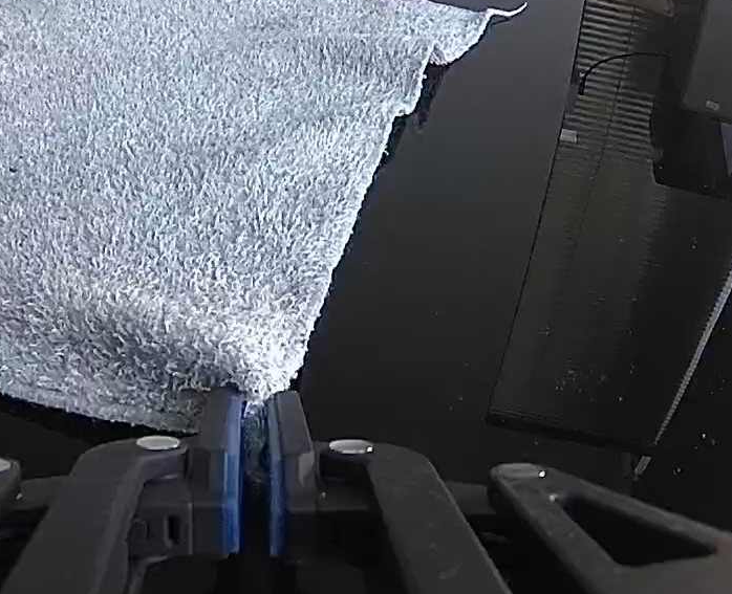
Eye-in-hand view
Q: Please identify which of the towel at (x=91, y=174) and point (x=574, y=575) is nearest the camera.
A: point (x=574, y=575)
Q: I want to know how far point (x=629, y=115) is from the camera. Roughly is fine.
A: 33 centimetres
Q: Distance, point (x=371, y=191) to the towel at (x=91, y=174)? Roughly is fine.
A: 10 centimetres
